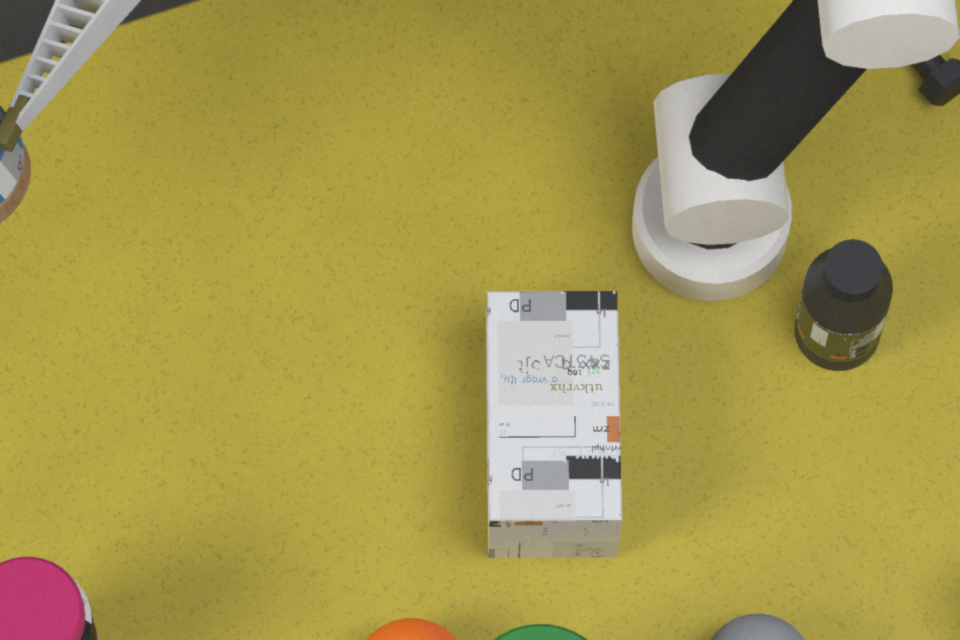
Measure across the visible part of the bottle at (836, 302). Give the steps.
True size ≈ 4.5 cm
Endpoints: (801, 294), (886, 315)
Size in pixels = √((886 − 801)² + (315 − 294)²) = 88 px
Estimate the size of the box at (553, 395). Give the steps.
True size ≈ 13.9 cm
Endpoints: (552, 291), (555, 557)
Size in pixels = √((555 − 552)² + (557 − 291)²) = 266 px
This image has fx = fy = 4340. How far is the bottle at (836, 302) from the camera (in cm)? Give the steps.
Depth = focal length × true size ÷ size in pixels = 4340 × 4.5 ÷ 88 = 221.9 cm
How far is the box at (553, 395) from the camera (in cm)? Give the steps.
Depth = focal length × true size ÷ size in pixels = 4340 × 13.9 ÷ 266 = 226.8 cm
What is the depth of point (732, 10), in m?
2.38
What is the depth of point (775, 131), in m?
2.15
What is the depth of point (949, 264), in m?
2.33
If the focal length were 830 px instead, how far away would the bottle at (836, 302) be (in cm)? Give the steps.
Depth = focal length × true size ÷ size in pixels = 830 × 4.5 ÷ 88 = 42.4 cm
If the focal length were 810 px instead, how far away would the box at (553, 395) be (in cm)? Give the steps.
Depth = focal length × true size ÷ size in pixels = 810 × 13.9 ÷ 266 = 42.3 cm
